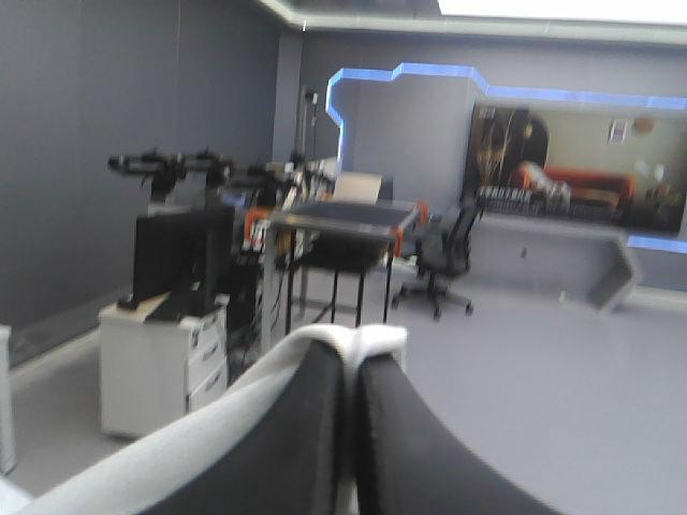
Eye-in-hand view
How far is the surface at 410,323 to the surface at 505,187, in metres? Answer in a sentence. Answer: Measured in 3D, the distance from the surface at 410,323 to the surface at 505,187 is 2.13 m.
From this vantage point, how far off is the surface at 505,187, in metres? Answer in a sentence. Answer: The surface at 505,187 has a depth from the camera of 5.58 m.
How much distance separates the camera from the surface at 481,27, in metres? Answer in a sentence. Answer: The camera sees the surface at 481,27 at a depth of 5.52 m.
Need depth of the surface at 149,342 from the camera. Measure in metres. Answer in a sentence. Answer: The photo places the surface at 149,342 at a depth of 2.24 m.
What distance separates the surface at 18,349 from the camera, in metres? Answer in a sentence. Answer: From where the picture was taken, the surface at 18,349 is about 2.92 m away.
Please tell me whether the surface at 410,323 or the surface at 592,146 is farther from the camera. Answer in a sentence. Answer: Of the two, the surface at 410,323 and the surface at 592,146, the farther is the surface at 592,146.
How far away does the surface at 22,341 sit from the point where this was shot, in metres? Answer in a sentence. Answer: The range from the camera to the surface at 22,341 is 2.97 m.
